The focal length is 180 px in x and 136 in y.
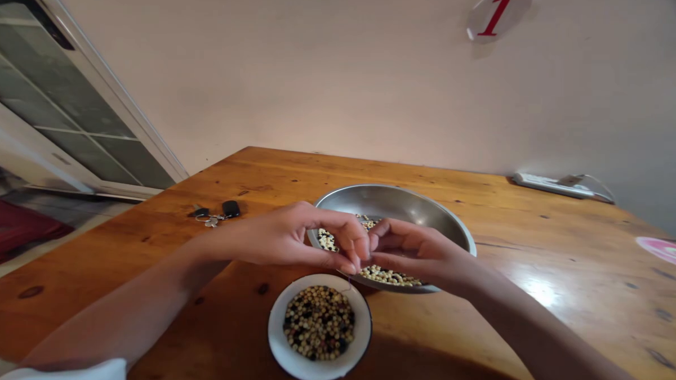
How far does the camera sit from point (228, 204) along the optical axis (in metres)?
0.38

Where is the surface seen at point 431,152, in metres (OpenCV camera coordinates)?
(0.321, -0.173, 0.623)

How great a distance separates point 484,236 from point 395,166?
1.142ft

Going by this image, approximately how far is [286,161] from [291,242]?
50.2 centimetres

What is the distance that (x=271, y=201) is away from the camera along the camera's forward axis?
0.40m

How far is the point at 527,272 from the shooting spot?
317 mm

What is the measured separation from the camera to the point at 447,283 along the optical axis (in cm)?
13.7

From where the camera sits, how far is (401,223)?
0.545 feet

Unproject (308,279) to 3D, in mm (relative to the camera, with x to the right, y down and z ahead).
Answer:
(-39, 158, 233)

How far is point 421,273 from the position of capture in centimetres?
14.4

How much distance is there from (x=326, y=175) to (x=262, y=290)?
1.267 ft

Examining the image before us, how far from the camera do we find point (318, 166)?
578 mm

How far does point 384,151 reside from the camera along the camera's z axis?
629mm

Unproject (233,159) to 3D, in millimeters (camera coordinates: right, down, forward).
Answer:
(-338, -133, 561)

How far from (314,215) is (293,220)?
0.02 meters

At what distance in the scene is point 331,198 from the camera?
33.7cm
